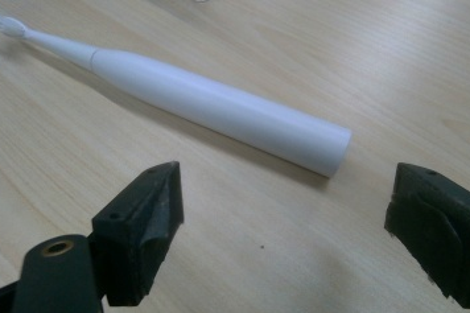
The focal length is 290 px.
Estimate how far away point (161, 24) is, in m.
0.211
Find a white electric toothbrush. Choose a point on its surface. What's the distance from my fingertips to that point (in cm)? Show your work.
Where the fingertips would meet: pixel (282, 175), depth: about 11.2 cm
White electric toothbrush: pixel (277, 128), depth: about 13.9 cm
Forward = object depth - fingertip depth = 13.9 - 11.2 = 2.7 cm
Right of the fingertips: about 0.0 cm
Down from the fingertips: about -2.1 cm
Straight-line distance = sqrt(forward^2 + right^2 + down^2) = sqrt(2.7^2 + 0.0^2 + (-2.1)^2) = 3.4 cm
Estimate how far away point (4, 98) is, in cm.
16.6
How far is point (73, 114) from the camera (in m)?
0.163
